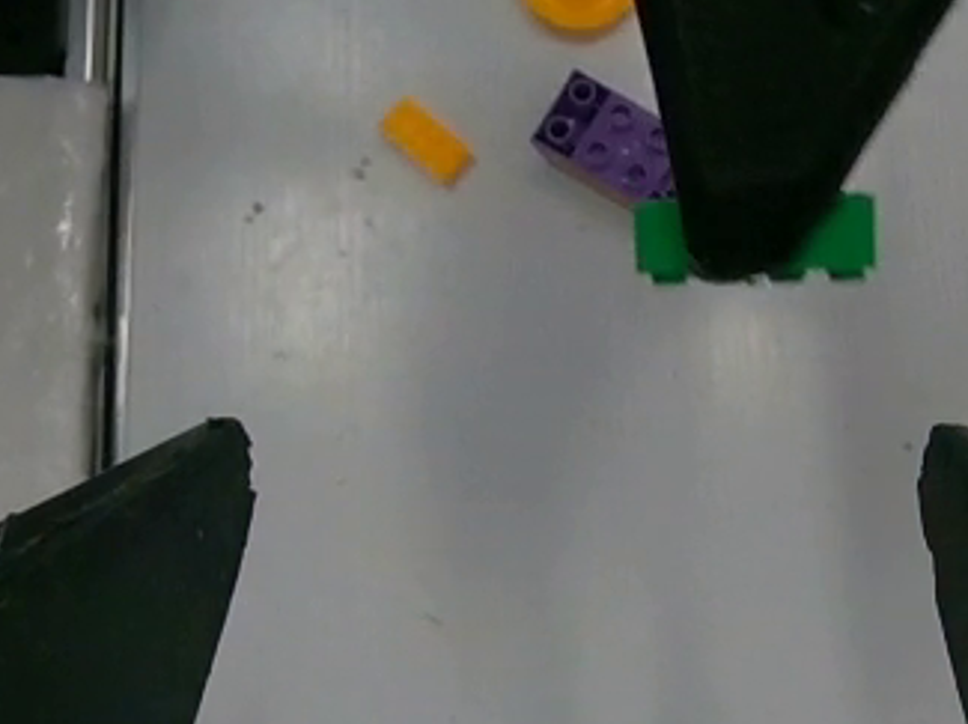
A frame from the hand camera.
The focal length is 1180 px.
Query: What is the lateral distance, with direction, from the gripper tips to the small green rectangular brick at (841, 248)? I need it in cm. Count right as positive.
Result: 3.4
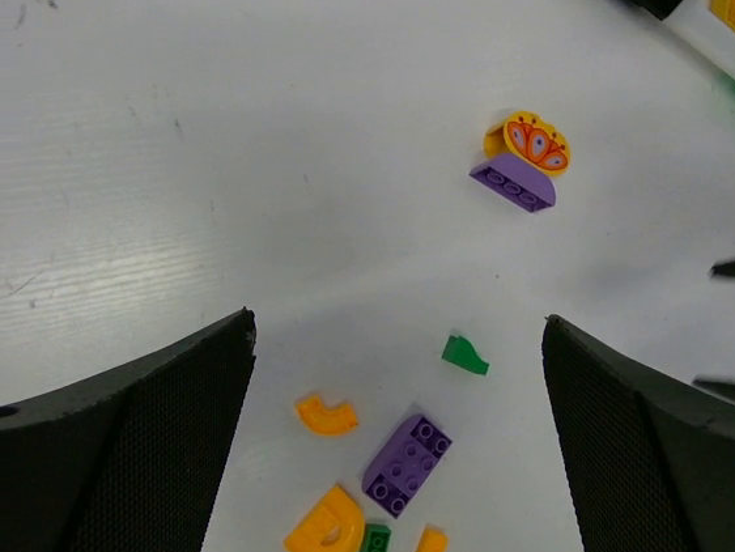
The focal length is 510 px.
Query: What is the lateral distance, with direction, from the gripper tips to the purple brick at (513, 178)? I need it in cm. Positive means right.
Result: 7.5
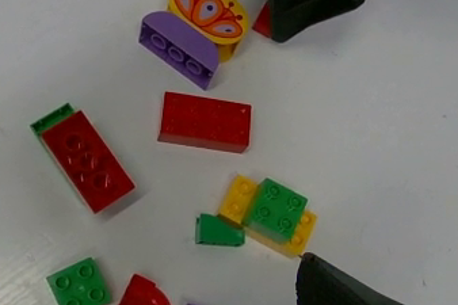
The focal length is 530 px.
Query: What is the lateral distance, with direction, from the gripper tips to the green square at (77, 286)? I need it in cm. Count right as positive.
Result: -4.9
